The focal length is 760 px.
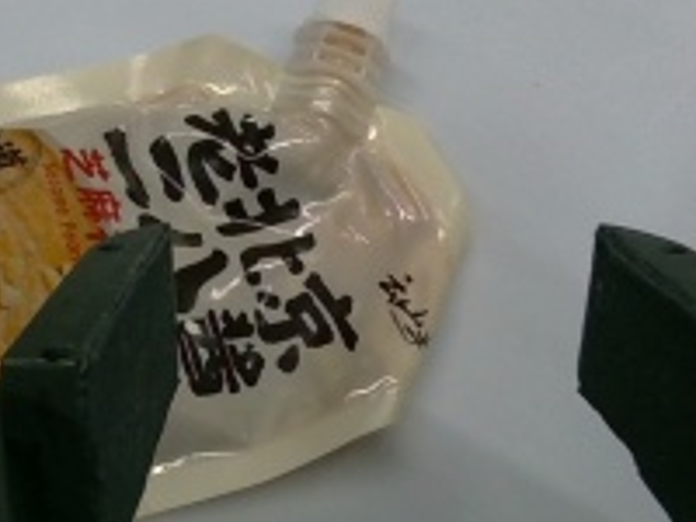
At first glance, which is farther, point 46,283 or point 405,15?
point 405,15

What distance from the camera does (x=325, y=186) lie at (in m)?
0.16

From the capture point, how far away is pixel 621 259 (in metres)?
0.09

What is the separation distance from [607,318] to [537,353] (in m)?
0.06

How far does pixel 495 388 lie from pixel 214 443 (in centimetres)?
5.5

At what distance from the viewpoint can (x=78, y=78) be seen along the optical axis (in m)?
0.16

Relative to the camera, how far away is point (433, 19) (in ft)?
0.64

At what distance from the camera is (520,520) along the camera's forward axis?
0.14 metres

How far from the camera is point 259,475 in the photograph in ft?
0.43

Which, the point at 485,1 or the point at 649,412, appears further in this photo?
the point at 485,1

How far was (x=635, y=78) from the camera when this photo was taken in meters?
0.20

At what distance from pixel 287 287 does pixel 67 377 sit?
85mm

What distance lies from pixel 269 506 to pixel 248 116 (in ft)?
0.26

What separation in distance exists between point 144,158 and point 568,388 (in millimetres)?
97

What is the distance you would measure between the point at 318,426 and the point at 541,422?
0.142 ft

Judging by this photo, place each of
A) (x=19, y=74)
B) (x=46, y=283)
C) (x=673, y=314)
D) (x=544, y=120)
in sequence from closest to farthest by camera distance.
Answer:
(x=673, y=314), (x=46, y=283), (x=19, y=74), (x=544, y=120)

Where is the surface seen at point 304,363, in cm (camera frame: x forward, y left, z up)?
(14.3, 0.8, -1.9)

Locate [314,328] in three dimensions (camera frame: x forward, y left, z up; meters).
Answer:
(0.146, 0.006, -0.013)

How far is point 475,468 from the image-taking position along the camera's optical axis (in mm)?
141

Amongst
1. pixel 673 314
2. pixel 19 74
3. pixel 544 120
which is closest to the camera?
pixel 673 314

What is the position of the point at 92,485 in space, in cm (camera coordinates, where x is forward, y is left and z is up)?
(6.8, 2.3, -2.0)

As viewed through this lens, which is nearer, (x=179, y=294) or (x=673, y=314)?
(x=673, y=314)

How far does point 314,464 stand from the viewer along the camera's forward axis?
0.445 ft
